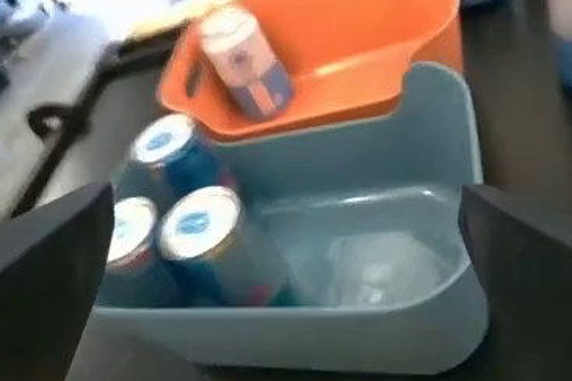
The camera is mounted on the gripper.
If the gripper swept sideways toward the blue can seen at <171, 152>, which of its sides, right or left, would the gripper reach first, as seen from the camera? Right.
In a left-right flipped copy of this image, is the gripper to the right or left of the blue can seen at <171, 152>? Left.
